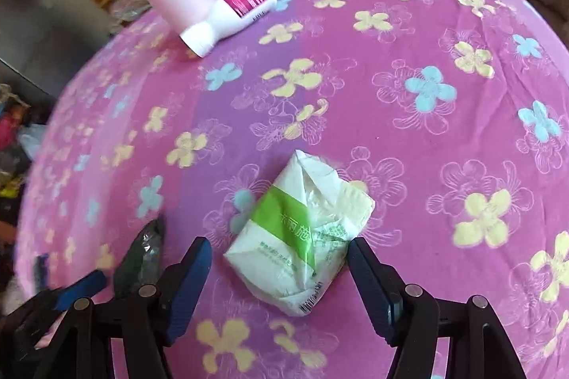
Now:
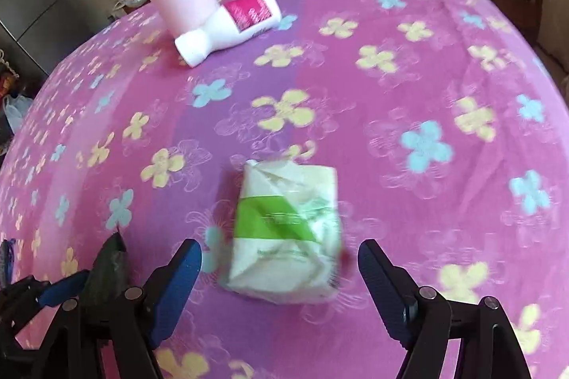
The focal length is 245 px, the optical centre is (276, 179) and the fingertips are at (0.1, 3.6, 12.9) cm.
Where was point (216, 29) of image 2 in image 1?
[218, 19]
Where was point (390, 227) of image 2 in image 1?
[408, 164]
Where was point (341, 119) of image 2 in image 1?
[347, 77]
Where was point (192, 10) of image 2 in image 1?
[193, 7]
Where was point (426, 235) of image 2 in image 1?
[445, 168]
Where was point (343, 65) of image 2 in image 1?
[342, 31]
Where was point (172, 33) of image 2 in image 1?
[177, 31]
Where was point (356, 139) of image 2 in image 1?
[363, 91]
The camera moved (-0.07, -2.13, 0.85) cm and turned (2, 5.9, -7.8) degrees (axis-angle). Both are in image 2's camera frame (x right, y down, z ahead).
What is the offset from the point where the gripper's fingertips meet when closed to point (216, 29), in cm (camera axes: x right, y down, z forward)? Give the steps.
Same point in image 1: (218, 19)
Lens distortion: too large to triangulate
Depth by eye ~ 20.4 cm
Right of the camera ~ -5.9 cm
Down from the camera ~ -14.9 cm
From the fingertips = (right, down, depth) - fingertips = (-5.9, -14.9, 20.4) - (0.1, 3.6, 12.9) = (-6.0, -18.5, 7.5) cm
Between the fingers? no
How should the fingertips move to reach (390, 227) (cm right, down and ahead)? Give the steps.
Same point in image 1: (408, 164)
Lens distortion: too large to triangulate
Depth by eye ~ 12.4 cm
Right of the camera ~ 6.4 cm
Down from the camera ~ 2.6 cm
From the fingertips = (right, down, depth) - fingertips = (6.4, 2.6, 12.4) - (0.1, 3.6, 12.9) = (6.3, -1.0, -0.5) cm
Between the fingers? no
